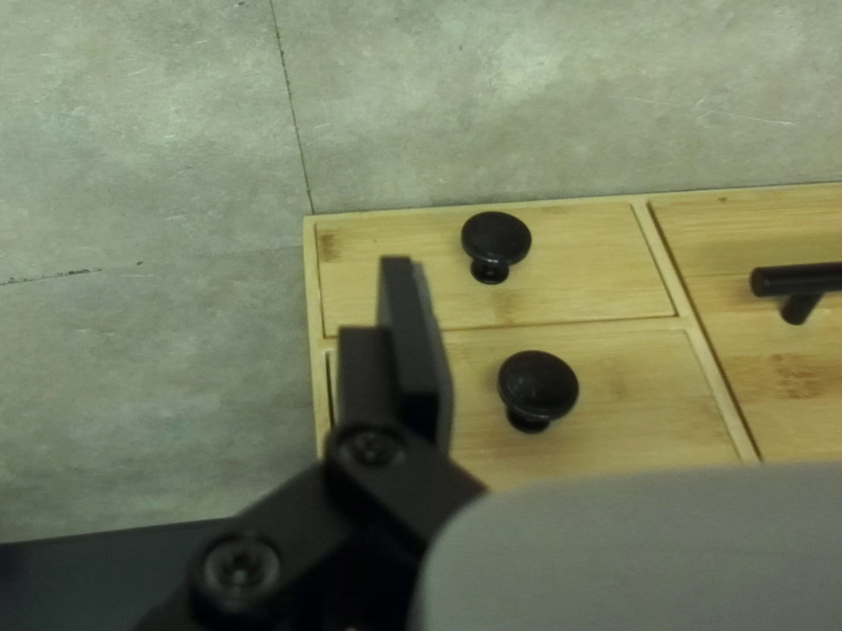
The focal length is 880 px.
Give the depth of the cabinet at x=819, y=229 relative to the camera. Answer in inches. 16 inches
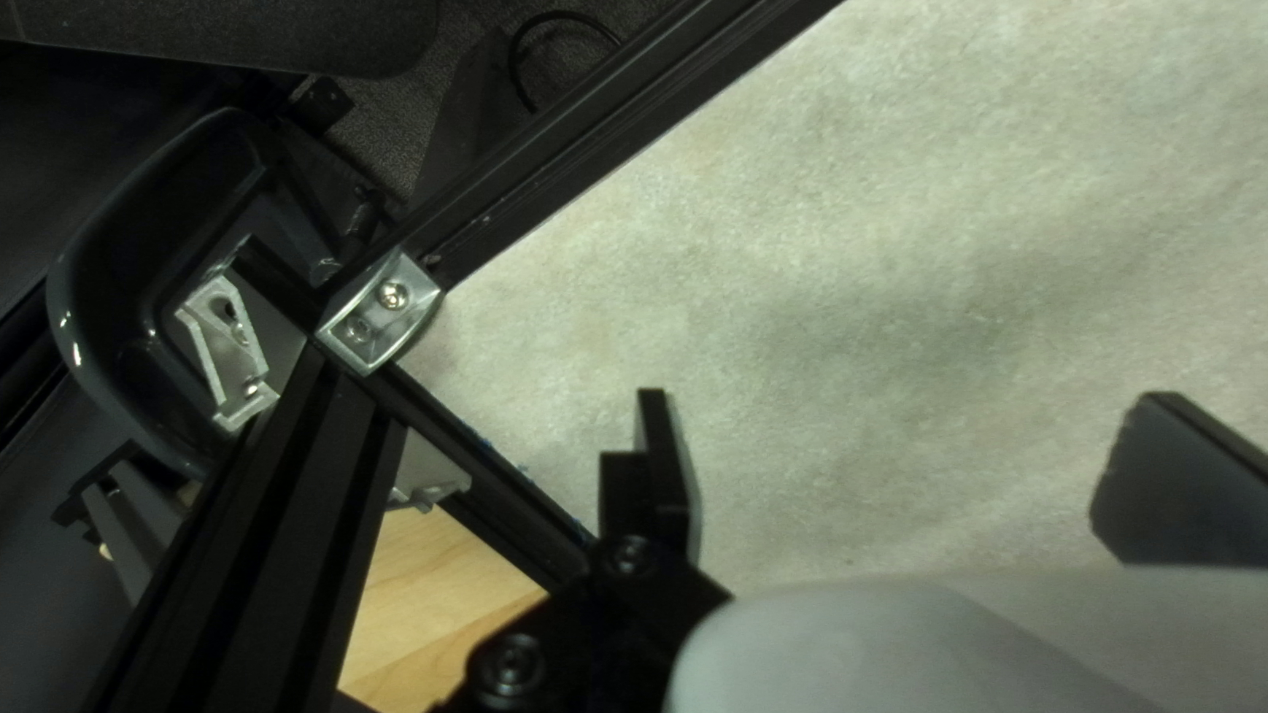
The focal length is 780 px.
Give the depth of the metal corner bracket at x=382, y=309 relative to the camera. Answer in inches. 9 inches
